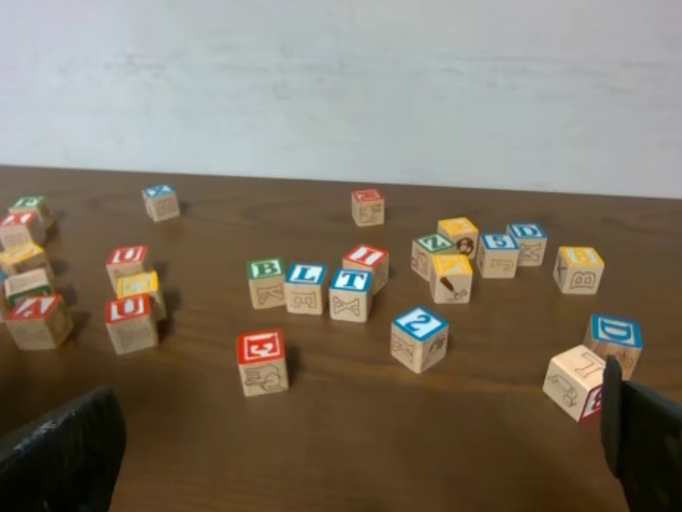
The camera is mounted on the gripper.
Euclidean distance, fingertips → the yellow-faced cube @ <577, 270> (millimetres)?
Approximately 360 mm.

Compute the distance along the gripper's forward axis from the finger tips to the red-lettered cube @ <131, 322>. I need it in millimetres.
About 218 mm along the axis.

Left or right of the claw is the red-lettered cube @ <131, 322>?
My answer: left.

